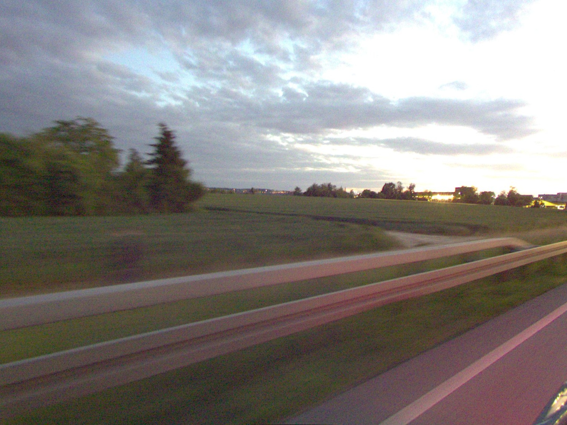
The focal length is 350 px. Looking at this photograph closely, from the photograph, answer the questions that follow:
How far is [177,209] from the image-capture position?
38014 millimetres

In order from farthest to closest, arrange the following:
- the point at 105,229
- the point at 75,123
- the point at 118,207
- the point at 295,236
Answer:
1. the point at 75,123
2. the point at 118,207
3. the point at 105,229
4. the point at 295,236

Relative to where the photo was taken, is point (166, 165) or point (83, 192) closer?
point (83, 192)

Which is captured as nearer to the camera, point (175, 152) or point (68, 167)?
point (68, 167)

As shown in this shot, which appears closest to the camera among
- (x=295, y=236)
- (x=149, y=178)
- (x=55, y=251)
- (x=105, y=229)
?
(x=55, y=251)

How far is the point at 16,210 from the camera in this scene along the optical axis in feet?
91.5

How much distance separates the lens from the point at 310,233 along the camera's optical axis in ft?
59.2

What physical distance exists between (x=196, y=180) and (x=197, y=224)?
1658cm

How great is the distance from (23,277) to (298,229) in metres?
13.1

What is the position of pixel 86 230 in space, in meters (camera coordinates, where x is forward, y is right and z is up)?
(17.85, -9.80, -0.88)

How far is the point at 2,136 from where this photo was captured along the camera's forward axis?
28076 mm

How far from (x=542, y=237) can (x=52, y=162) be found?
33.9 metres

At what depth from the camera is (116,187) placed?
110 feet

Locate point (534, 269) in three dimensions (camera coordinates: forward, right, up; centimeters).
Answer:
(789, 575, -126)

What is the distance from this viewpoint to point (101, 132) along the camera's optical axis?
155 feet

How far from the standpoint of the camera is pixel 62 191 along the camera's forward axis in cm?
2946

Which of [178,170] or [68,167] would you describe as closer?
[68,167]

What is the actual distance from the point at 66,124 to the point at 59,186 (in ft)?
73.6

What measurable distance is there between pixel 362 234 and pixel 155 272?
36.2 feet

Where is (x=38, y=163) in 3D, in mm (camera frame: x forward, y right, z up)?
(28006, -19135, 3659)

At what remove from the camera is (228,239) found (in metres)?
14.9

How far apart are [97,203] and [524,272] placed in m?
32.6

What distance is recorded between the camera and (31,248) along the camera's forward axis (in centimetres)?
1109
